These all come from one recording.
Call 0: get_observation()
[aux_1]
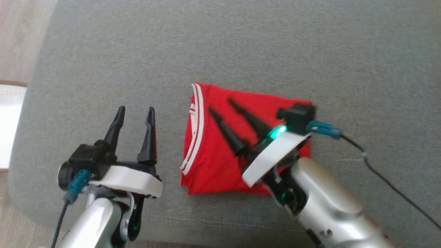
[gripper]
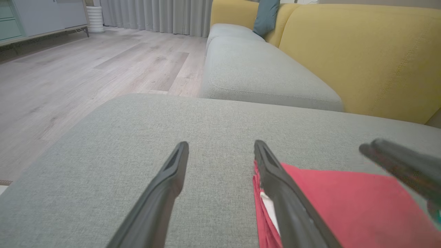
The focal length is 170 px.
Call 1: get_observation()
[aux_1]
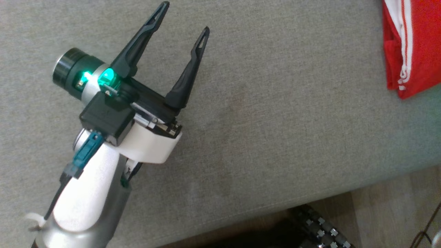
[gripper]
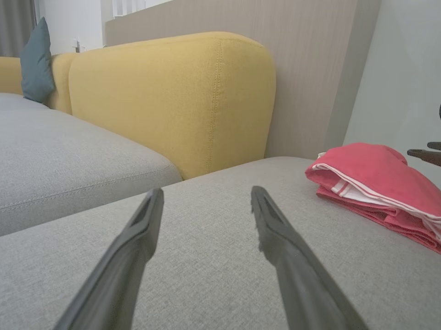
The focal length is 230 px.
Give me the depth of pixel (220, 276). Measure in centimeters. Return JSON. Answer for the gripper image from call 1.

{"value_cm": 18.2}

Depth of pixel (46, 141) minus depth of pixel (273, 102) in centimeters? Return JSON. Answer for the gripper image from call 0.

{"value_cm": 11.1}

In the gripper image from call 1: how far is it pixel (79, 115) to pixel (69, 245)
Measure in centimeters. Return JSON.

{"value_cm": 117.4}

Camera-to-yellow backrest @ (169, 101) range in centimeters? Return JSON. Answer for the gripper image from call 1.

{"value_cm": 64.4}

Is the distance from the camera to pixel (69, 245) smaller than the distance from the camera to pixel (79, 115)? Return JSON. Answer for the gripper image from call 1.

{"value": true}

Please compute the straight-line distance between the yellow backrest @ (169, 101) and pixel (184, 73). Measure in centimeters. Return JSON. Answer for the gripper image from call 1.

{"value_cm": 9.5}

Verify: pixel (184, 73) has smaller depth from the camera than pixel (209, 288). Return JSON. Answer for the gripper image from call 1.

{"value": false}

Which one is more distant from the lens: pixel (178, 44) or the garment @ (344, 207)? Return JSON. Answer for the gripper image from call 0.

{"value": "pixel (178, 44)"}

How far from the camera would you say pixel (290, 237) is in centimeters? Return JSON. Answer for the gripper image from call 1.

{"value_cm": 7.5}

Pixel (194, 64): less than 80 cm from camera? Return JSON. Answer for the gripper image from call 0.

{"value": false}

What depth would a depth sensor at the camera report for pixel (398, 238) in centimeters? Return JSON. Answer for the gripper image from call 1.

{"value_cm": 27.5}

